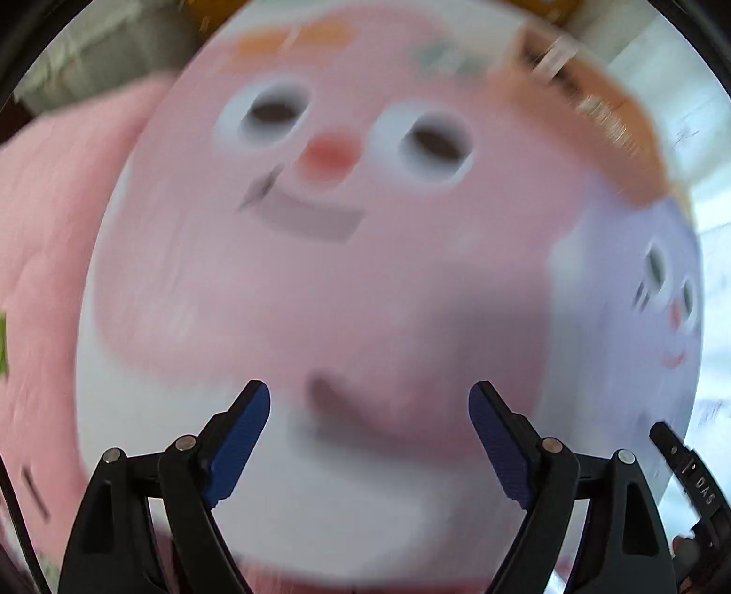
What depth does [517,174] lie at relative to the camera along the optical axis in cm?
16.8

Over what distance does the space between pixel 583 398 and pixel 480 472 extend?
9.4 centimetres

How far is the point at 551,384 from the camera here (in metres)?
0.15

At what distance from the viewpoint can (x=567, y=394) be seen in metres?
0.16

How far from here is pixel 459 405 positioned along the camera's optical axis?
151mm

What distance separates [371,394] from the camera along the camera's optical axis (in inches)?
5.86

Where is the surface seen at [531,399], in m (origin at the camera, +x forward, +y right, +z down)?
(0.154, 0.105, 0.064)

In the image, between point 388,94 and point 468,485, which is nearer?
point 468,485

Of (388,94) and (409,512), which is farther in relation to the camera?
(388,94)

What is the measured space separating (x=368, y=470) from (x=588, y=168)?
28.7 centimetres

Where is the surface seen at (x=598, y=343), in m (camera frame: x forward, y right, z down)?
(0.161, 0.172, 0.032)

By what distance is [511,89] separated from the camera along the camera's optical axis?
0.503 ft

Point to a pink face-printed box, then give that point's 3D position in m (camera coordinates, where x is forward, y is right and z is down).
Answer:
(320, 234), at (0.155, -0.024, -0.034)

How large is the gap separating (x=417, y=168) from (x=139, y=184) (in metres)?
0.20

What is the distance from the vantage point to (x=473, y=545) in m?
0.14

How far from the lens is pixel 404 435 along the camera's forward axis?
0.15 m

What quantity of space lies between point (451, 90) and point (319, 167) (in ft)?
0.40

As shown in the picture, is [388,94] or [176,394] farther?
[388,94]
